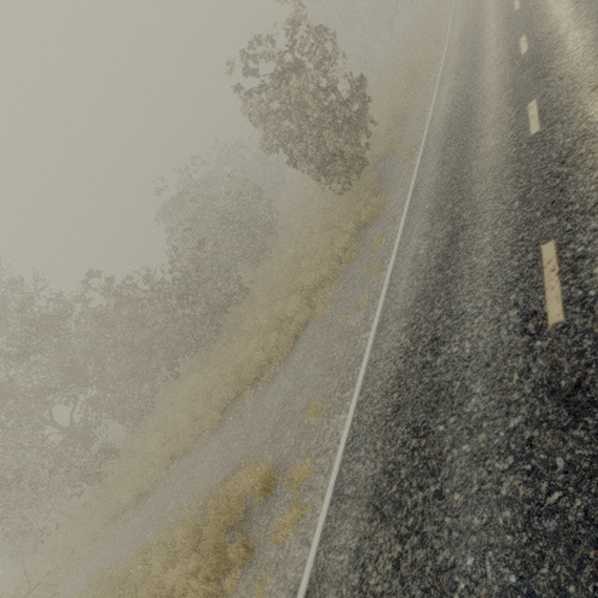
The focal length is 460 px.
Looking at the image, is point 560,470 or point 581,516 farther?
point 560,470

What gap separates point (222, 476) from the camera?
1109cm

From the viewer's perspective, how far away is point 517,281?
18.8ft

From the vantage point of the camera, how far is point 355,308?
10631mm

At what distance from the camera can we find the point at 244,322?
18.4 m

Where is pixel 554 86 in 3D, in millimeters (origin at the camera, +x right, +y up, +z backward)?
(4988, 4102, -8817)

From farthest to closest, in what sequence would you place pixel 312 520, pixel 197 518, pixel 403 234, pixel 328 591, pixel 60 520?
pixel 60 520 → pixel 403 234 → pixel 197 518 → pixel 312 520 → pixel 328 591

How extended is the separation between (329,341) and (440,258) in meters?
3.56

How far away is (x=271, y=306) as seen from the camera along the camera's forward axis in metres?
17.7

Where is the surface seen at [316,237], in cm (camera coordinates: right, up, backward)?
(76, 229, -1764)

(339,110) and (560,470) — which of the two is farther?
(339,110)

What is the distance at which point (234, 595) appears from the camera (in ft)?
22.6

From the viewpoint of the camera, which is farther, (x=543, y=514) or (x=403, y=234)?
(x=403, y=234)

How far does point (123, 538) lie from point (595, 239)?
1574cm

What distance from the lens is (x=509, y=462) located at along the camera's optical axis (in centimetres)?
401

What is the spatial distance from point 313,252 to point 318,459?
10.6 m

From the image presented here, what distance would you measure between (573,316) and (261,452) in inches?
280

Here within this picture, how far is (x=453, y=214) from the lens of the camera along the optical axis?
887 cm

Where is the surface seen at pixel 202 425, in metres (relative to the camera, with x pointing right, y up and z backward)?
(-2.97, -4.02, -14.41)

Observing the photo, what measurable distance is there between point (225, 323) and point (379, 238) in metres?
12.3

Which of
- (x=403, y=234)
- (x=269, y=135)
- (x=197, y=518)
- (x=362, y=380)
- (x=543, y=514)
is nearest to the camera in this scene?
(x=543, y=514)

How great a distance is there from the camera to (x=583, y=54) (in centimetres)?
870
